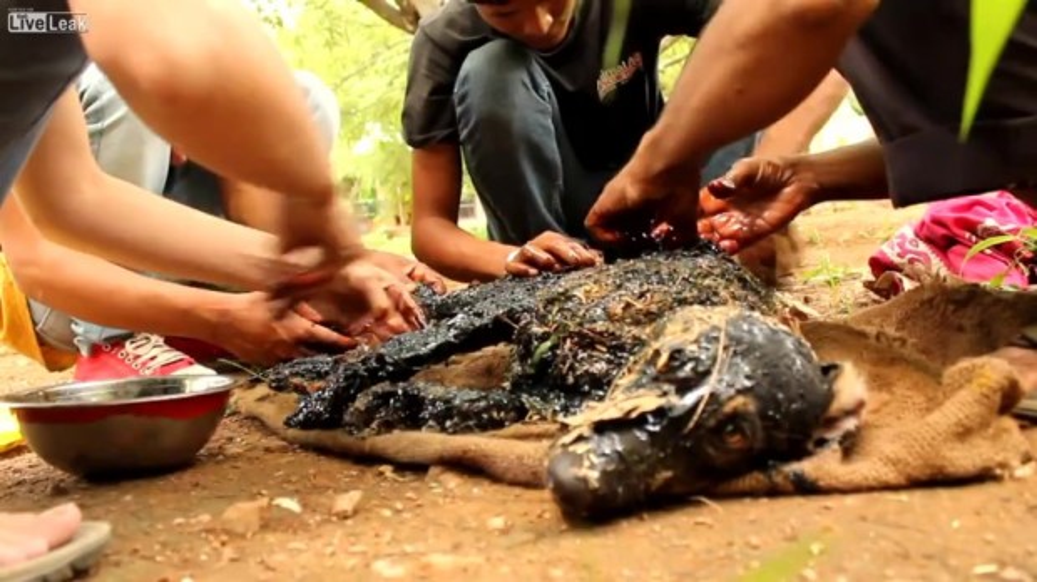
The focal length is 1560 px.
the pink cloth at pixel column 955, row 243 camera range - 245 centimeters.
depth to the red sneaker at pixel column 136, row 360 - 237 centimeters.
